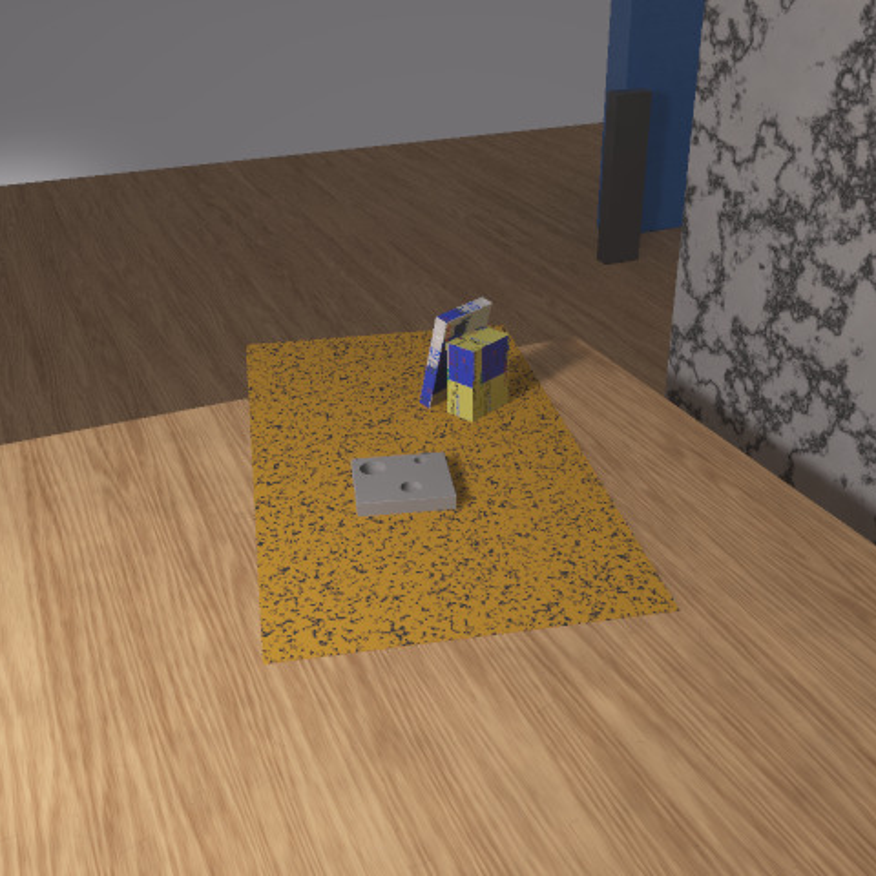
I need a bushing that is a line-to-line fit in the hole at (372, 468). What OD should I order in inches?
1.0 in
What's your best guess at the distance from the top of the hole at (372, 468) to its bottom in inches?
0.4 in
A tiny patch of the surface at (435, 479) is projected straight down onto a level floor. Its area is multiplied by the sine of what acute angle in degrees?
90°
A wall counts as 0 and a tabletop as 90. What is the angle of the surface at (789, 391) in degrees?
0°
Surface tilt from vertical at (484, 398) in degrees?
0°
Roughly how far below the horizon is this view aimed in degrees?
28°
